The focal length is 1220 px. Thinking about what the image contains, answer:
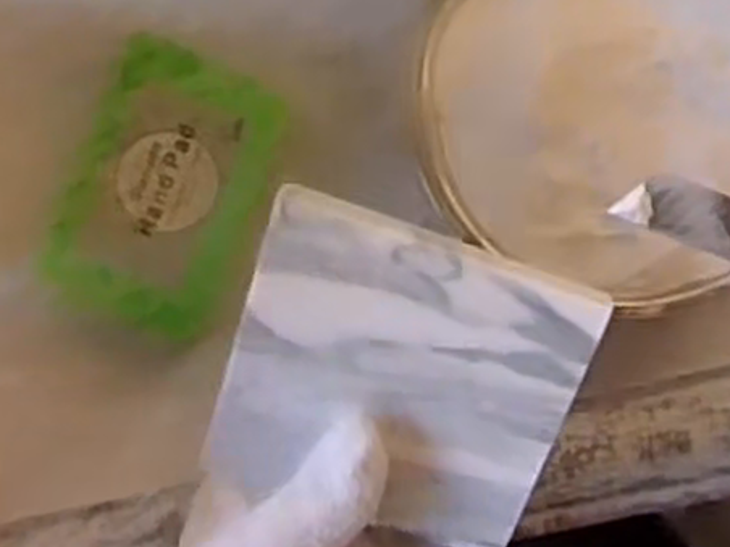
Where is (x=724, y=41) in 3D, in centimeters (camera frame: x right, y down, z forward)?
(12.8, -8.4, 43.0)

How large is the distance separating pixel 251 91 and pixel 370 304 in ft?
0.38

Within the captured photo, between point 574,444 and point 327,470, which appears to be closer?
point 327,470

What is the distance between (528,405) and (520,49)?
0.13 metres

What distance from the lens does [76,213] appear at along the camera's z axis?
43.6 cm

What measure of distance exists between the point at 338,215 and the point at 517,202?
0.10m

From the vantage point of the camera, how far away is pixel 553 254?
1.405 ft

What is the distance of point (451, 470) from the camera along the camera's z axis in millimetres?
383

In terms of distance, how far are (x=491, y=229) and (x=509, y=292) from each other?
0.08 meters

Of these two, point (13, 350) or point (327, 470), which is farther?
point (13, 350)

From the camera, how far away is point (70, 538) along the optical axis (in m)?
0.47

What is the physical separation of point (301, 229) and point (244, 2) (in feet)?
0.48

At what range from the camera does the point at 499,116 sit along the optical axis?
1.409 feet

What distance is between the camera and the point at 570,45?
427 mm

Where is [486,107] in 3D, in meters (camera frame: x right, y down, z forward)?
(0.043, -0.058, 0.430)

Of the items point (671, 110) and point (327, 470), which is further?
point (671, 110)

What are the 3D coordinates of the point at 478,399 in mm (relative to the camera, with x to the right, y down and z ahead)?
(34, 38, 369)

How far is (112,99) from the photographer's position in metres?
0.45

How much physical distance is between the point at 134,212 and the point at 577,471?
0.18 metres

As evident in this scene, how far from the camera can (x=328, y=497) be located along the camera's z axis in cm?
36.9

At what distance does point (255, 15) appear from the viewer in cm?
46.6
